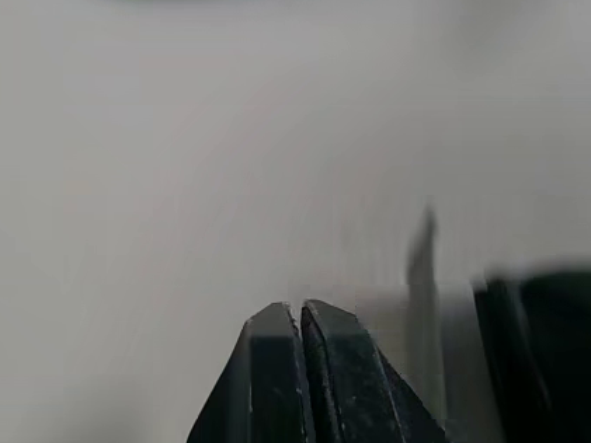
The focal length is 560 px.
is the spot at pixel (312, 311) closer than 4 centimetres to the camera No.
How far back from the lens is the spot at pixel (212, 424)? 6.3 centimetres.
Where along the depth axis is the spot at pixel (506, 325), counting from the camera? 15.1 centimetres.
Estimate the true distance between the spot at pixel (212, 424) and the spot at pixel (361, 349). 2.3 centimetres.
